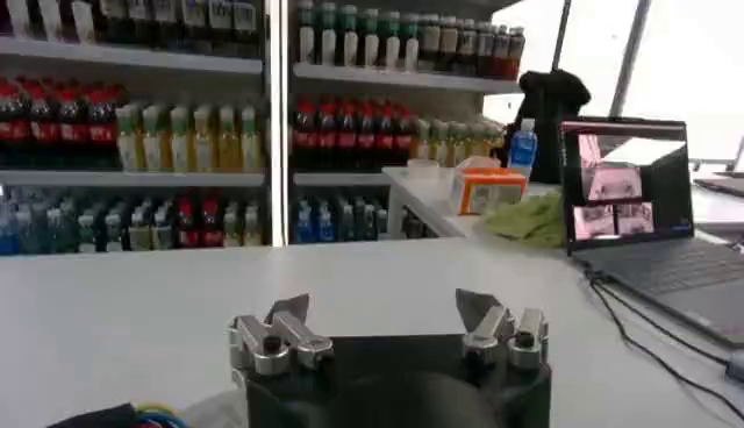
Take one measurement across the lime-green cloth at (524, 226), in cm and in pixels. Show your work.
True size: about 8.2 cm
Edge pixels: (522, 200), (526, 243)
Size in pixels = sqrt((526 - 522)^2 + (243 - 200)^2) = 43 px
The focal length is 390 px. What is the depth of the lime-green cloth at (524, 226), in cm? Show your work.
Distance from the camera = focal length * true size / size in pixels = 390 * 8.2 / 43 = 74.4 cm
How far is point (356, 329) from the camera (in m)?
0.429
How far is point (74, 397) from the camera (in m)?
0.313
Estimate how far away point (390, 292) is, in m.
0.512
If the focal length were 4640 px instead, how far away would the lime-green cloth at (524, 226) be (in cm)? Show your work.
Distance from the camera = focal length * true size / size in pixels = 4640 * 8.2 / 43 = 884.8 cm
